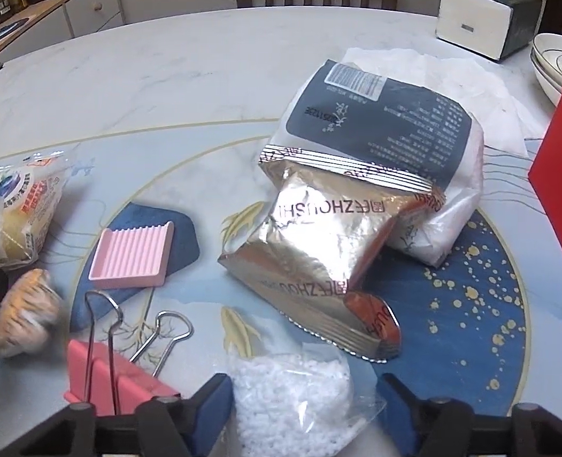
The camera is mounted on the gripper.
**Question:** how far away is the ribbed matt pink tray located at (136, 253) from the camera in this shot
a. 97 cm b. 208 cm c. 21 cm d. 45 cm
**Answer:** c.

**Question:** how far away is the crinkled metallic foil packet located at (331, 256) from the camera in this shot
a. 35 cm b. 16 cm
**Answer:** b.

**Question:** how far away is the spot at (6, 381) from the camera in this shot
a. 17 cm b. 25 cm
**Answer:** a.

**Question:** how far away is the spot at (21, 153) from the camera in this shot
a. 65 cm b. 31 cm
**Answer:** b.

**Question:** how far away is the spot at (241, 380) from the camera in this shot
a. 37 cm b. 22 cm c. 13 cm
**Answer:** c.

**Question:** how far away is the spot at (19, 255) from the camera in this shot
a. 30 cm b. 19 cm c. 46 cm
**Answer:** b.

